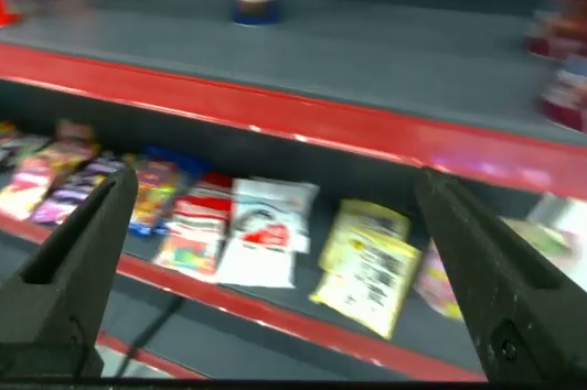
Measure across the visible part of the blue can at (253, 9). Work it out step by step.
Physical size ≈ 6.3 cm
Edge pixels: (232, 9), (281, 9)
Size in pixels = 281 − 232 = 49 px
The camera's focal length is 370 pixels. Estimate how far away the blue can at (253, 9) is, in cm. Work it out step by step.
Depth = focal length × physical size / size in pixels = 370 × 6.3 / 49 = 47.6 cm
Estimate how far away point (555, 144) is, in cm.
28.1
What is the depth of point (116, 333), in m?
1.027
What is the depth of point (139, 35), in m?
0.445
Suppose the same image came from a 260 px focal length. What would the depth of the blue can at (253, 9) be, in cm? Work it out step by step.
Depth = focal length × physical size / size in pixels = 260 × 6.3 / 49 = 33.4 cm
